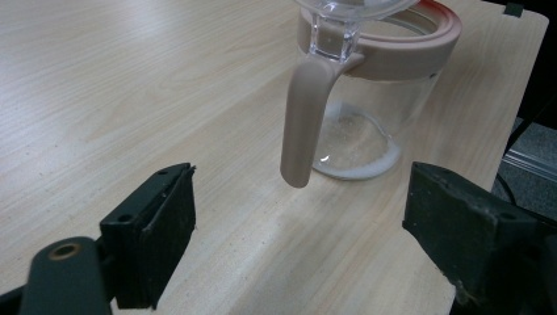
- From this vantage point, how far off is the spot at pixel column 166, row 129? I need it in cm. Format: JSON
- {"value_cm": 21.5}
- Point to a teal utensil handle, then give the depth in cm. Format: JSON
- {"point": null, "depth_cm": null}
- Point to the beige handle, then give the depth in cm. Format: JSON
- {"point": [302, 118], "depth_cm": 12.1}
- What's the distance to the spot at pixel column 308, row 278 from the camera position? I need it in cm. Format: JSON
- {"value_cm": 14.4}
